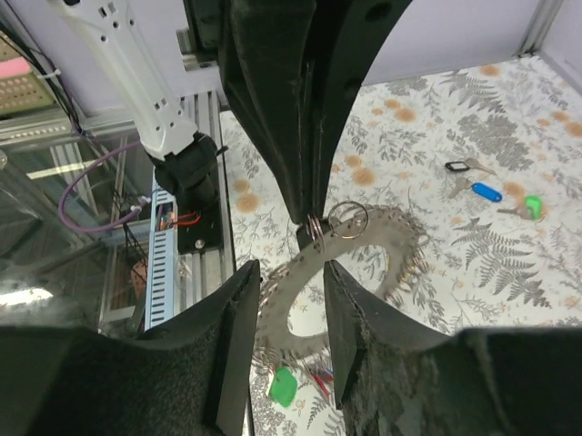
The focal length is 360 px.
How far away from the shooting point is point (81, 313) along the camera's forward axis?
1.661 feet

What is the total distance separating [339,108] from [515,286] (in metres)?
0.465

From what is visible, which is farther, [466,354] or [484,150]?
[484,150]

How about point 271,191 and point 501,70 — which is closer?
point 271,191

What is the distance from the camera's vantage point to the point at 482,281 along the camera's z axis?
1.606 ft

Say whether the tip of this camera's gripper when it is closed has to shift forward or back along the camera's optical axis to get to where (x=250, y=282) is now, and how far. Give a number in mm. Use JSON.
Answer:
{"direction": "back", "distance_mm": 32}

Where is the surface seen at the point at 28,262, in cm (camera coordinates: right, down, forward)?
(-42.5, 6.6, 56.3)

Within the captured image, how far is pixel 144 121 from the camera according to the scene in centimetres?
42.5

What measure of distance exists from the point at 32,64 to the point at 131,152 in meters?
0.228

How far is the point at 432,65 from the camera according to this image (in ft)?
2.699

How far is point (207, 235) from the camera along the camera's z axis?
1.830 feet

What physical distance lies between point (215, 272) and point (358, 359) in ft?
1.570

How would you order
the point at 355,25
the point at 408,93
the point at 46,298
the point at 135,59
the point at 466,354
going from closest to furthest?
the point at 466,354
the point at 355,25
the point at 135,59
the point at 46,298
the point at 408,93

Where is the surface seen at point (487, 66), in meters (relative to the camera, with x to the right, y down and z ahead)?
(0.418, -0.335, 0.759)

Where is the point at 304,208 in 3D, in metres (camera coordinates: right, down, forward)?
(0.005, -0.007, 0.176)

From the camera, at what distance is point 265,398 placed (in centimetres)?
42.8

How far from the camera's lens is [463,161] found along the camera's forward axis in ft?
2.014

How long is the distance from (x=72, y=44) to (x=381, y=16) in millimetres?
740

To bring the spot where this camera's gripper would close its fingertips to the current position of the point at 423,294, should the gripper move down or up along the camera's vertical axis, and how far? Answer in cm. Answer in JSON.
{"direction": "down", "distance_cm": 8.1}

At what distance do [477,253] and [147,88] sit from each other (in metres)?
0.489

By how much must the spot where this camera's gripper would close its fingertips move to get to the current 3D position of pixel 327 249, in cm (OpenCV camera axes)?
(1.9, -0.4, 4.5)

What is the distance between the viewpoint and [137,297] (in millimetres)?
515

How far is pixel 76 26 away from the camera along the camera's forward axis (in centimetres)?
33.1

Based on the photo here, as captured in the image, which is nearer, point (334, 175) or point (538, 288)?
point (538, 288)

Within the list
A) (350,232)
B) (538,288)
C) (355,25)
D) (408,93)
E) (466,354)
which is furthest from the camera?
(408,93)

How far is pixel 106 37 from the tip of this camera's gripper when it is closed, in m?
0.336

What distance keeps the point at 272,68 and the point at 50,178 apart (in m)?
0.723
